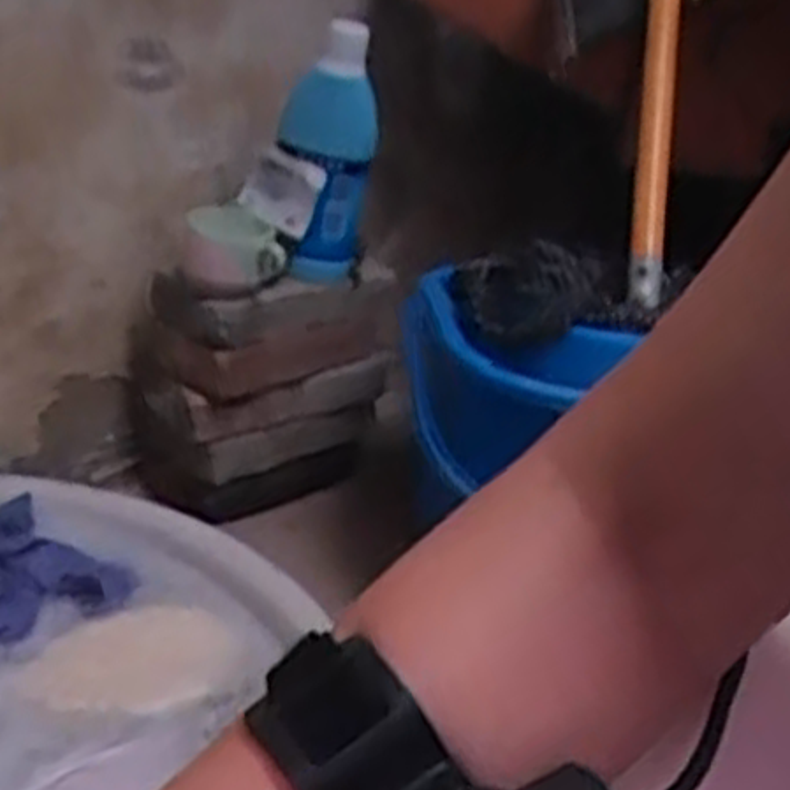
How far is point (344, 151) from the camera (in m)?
1.220
